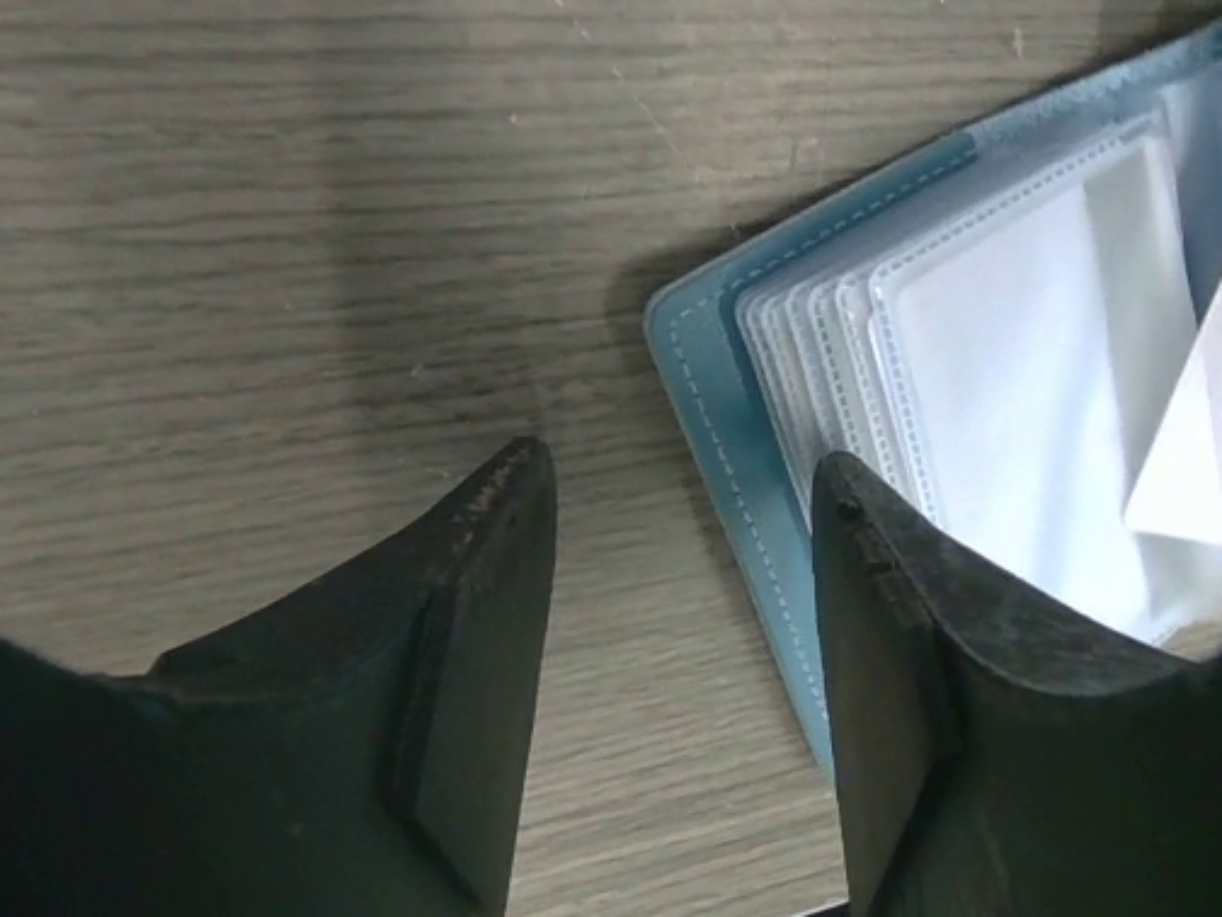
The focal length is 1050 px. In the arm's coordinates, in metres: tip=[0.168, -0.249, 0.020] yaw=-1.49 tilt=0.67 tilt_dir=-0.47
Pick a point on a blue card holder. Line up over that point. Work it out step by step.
Blue card holder: pixel (1220, 81)
Where the gripper would land: (657, 446)
Offset right in the picture: about 0.092 m
Offset up in the picture: about 0.052 m
Picture right, in the arm's axes = (cos(yaw), sin(yaw)) = (cos(-1.49), sin(-1.49)) = (0.081, -0.997)
Picture up, in the arm's axes = (-sin(yaw), cos(yaw)) = (0.997, 0.081)
Move = offset right * picture right + offset up * picture up = 0.092 * (0.081, -0.997) + 0.052 * (0.997, 0.081) = (0.059, -0.088) m
Goal = tip + move = (0.168, -0.249) + (0.059, -0.088) = (0.227, -0.337) m
Distance to move = sqrt(0.059^2 + (-0.088)^2) = 0.106 m
Lined up before the move (within 0.02 m)? 0.106 >= 0.02, so no
